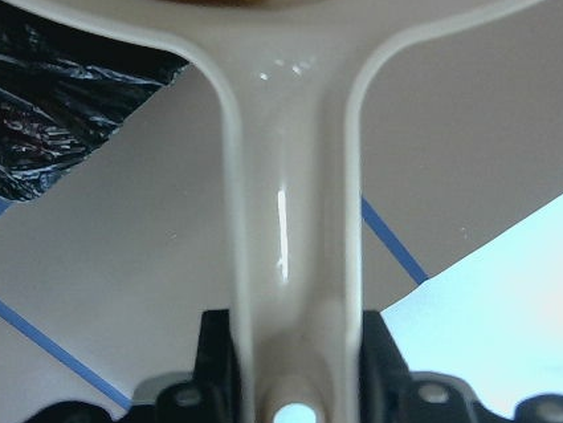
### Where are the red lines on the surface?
The lines on the surface are blue, not red.

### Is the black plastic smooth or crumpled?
The black plastic is crumpled.

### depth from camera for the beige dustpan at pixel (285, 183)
14.5 centimetres

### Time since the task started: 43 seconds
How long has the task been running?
The task has been running for 43 seconds.

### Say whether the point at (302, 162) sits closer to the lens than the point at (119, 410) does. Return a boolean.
true

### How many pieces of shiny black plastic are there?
Just one

